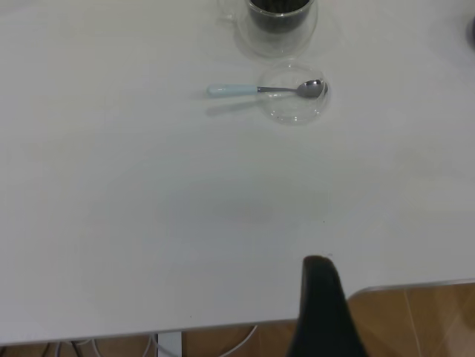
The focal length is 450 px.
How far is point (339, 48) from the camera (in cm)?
59.1
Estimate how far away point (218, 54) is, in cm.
59.1
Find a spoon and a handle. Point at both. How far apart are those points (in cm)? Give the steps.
Spoon: pixel (312, 88), depth: about 56.0 cm
Handle: pixel (217, 91), depth: about 56.3 cm
Gap across the image: about 11.8 cm
Depth gap = 56.3 - 56.0 = 0.3 cm
Total distance = sqrt(gap across the image^2 + depth gap^2) = sqrt(11.8^2 + 0.3^2) = 11.8 cm
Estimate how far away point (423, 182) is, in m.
0.506
